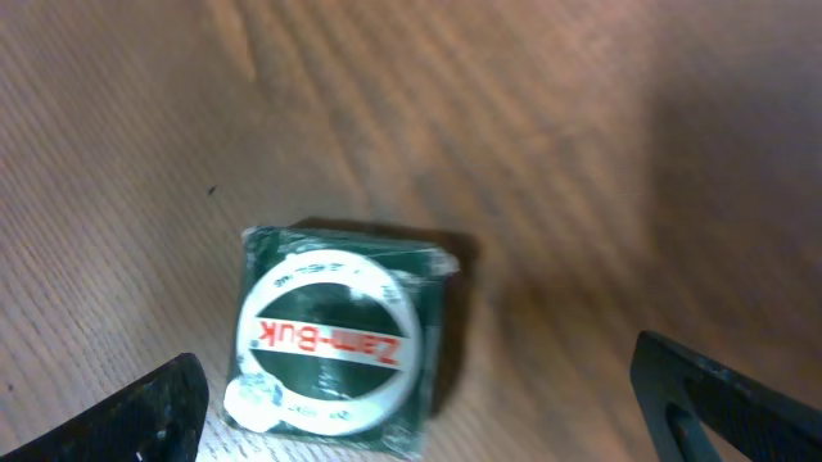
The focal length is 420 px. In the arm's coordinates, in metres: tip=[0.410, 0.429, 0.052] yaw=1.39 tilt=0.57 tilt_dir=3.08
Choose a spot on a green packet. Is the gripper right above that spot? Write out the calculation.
Green packet: at (332, 367)
Spot straight below the gripper: (414, 360)
Error right in the picture ≈ -0.025 m
Error up in the picture ≈ -0.003 m
Picture right, in the arm's axes = (cos(yaw), sin(yaw)) = (cos(1.39), sin(1.39)) = (0.180, 0.984)
Picture up, in the arm's axes = (-sin(yaw), cos(yaw)) = (-0.984, 0.180)
Move = error right × picture right + error up × picture up = -0.025 × (0.180, 0.984) + (-0.003) × (-0.984, 0.180) = (-0.002, -0.025) m
Target = tip + move = (0.410, 0.429) + (-0.002, -0.025) = (0.408, 0.404) m
Distance to move = √((-0.002)² + (-0.025)²) = 0.025 m
Lined up (within 0.02 m)? 0.025 ≥ 0.02, so no
